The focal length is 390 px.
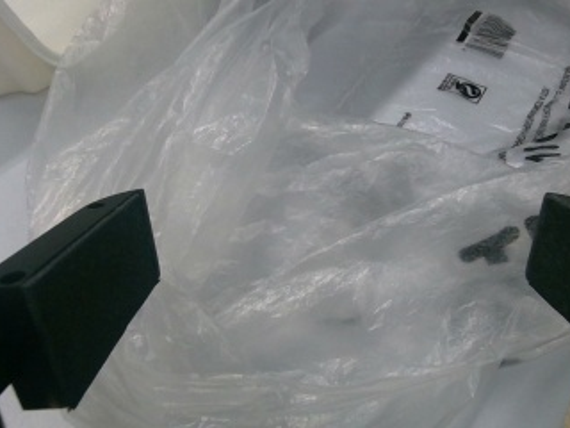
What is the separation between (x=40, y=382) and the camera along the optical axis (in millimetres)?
63

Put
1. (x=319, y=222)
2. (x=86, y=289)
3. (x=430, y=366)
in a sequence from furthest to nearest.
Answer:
(x=319, y=222), (x=430, y=366), (x=86, y=289)

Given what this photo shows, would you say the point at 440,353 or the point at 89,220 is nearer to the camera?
the point at 89,220

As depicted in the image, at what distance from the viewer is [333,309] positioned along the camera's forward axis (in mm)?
125

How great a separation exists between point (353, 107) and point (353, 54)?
4.4 cm

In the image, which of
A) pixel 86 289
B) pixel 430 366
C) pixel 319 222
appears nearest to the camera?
pixel 86 289

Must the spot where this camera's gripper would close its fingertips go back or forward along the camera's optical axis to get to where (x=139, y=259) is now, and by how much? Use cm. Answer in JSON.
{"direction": "back", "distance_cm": 2.7}

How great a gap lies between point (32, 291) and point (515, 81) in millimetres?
220

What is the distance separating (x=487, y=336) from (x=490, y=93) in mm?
132

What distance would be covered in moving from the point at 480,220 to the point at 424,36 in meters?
0.14

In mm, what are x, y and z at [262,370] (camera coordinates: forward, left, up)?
(114, 6, -46)

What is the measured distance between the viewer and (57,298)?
64 millimetres

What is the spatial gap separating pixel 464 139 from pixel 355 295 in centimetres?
9.8

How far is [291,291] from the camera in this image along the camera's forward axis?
0.13 metres

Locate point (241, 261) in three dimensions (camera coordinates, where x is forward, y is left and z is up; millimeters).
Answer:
(147, 16, -18)

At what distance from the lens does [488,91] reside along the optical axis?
0.19 meters

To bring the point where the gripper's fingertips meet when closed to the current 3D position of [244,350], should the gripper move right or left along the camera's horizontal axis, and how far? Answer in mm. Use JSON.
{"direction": "left", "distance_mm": 31}

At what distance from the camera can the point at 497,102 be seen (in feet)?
0.61

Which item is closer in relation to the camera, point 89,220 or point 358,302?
point 89,220

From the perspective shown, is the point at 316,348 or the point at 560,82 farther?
the point at 560,82

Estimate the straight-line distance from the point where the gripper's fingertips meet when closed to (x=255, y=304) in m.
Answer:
0.04

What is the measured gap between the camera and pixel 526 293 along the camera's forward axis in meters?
0.12

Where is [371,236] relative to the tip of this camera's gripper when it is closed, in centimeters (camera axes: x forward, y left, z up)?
(2.8, -1.3, -0.1)

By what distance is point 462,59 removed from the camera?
0.668 feet

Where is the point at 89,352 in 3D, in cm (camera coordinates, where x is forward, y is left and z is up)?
(7.1, 3.4, -2.4)

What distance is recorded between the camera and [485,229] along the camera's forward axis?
127 millimetres

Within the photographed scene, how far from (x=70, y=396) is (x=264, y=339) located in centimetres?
6.2
